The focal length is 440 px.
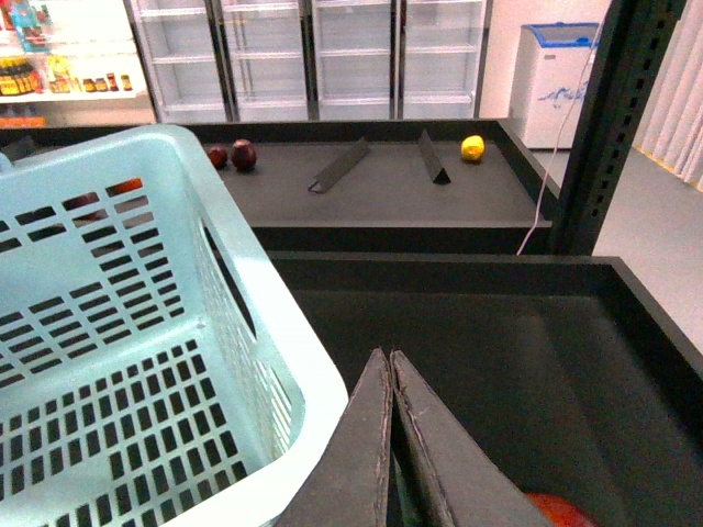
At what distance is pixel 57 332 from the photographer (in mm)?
372

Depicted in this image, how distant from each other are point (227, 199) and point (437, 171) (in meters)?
1.00

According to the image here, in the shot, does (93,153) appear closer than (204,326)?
Yes

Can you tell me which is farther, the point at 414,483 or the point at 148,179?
the point at 148,179

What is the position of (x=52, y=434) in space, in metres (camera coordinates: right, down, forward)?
(-0.252, 0.139, 0.365)

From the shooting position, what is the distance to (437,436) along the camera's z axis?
0.07 metres

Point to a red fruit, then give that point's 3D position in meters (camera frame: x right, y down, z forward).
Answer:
[559,512], at (0.210, 0.246, 0.437)

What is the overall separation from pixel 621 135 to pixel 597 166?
55 millimetres

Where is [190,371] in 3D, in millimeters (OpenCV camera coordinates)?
(-146, 94, 397)

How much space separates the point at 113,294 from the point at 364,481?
36.0 centimetres

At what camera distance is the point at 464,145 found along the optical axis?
4.355 ft

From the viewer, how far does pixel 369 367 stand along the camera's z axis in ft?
0.29

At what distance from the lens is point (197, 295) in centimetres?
41.0

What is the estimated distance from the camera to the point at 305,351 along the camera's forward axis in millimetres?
185

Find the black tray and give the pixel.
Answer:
[483, 328]

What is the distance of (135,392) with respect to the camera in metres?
0.39

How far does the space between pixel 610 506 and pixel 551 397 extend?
148mm

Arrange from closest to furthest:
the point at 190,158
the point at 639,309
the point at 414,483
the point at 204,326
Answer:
the point at 414,483 → the point at 190,158 → the point at 204,326 → the point at 639,309

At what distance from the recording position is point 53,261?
1.077ft

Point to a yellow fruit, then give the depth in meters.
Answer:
[472,147], 1.301 meters

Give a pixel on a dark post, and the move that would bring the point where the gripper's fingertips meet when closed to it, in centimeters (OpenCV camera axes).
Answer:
[616, 120], offset (39.0, -24.5, 54.9)
